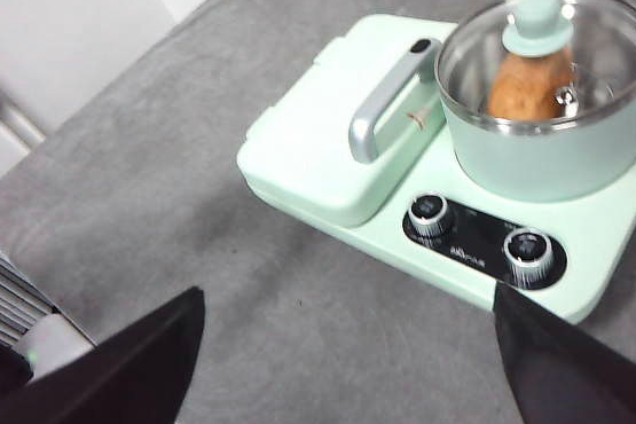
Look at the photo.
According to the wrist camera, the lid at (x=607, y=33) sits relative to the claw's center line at 3 cm up.
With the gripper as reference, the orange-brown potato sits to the right.
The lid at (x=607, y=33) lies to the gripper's right.
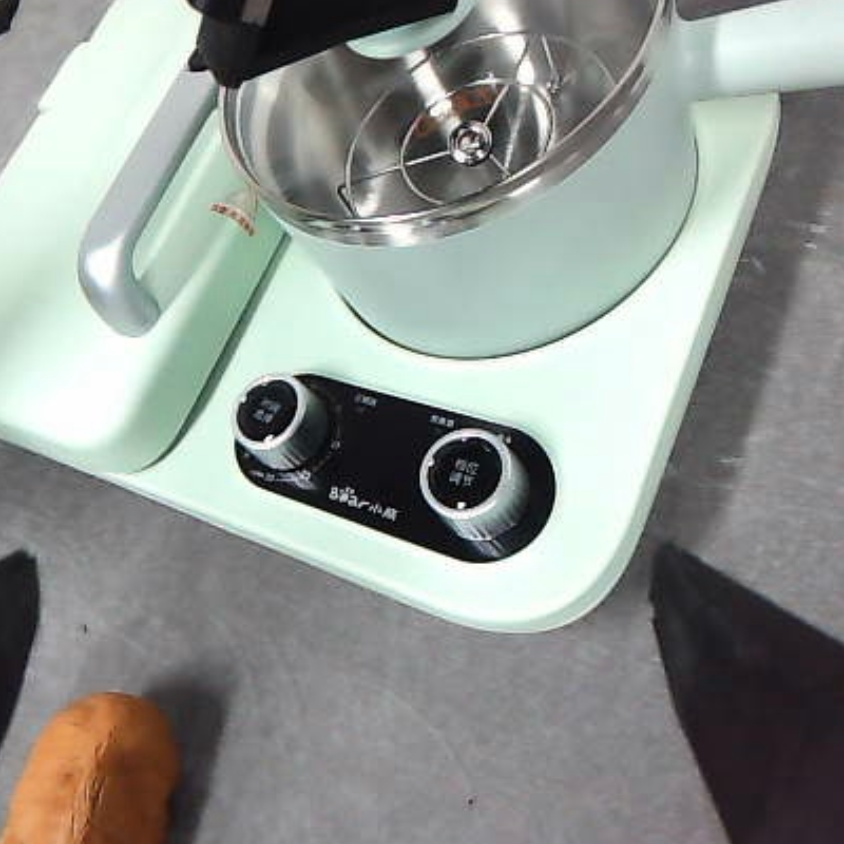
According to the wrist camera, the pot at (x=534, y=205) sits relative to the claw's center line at 1 cm up.
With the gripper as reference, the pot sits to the right.
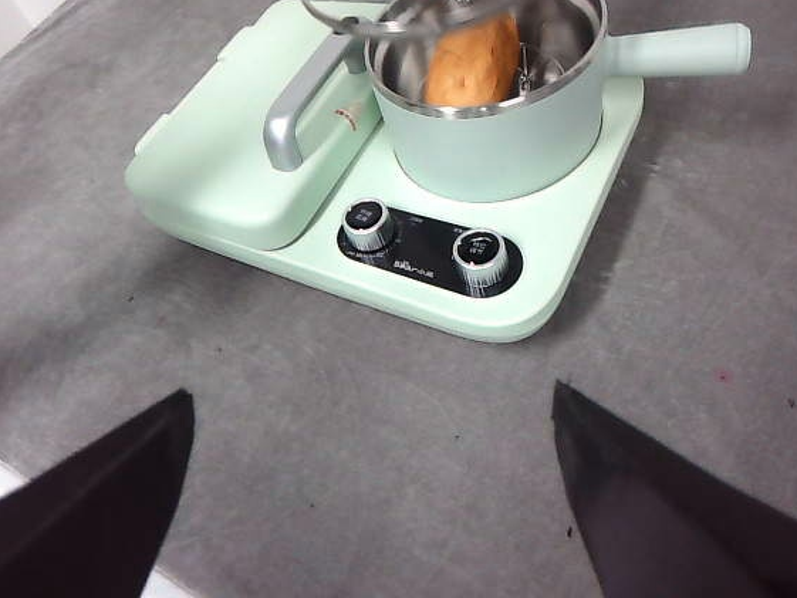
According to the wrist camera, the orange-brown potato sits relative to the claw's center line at 4 cm up.
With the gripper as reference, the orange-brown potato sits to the right.
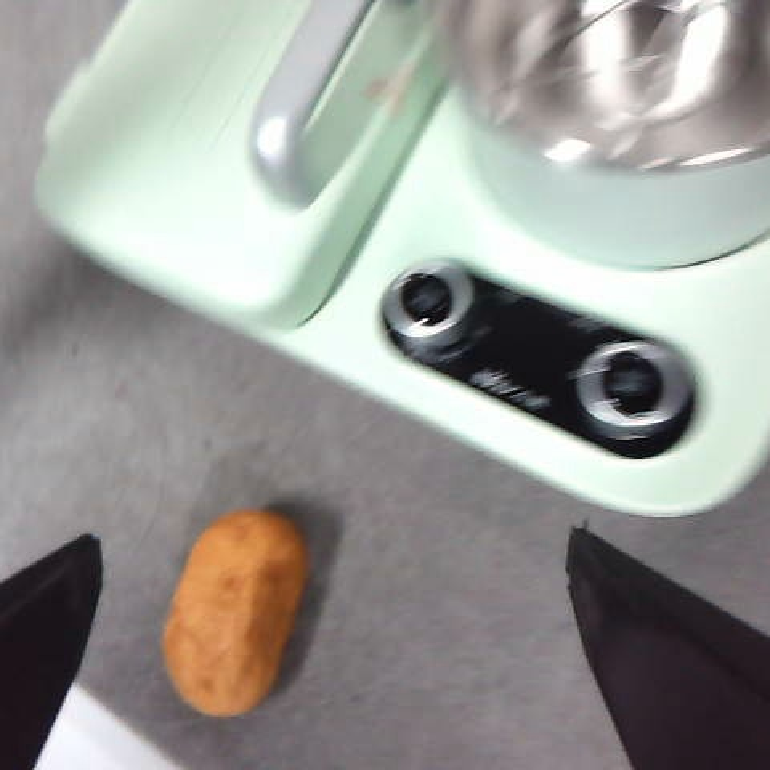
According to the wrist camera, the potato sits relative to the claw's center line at 12 cm down.
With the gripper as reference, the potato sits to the left.
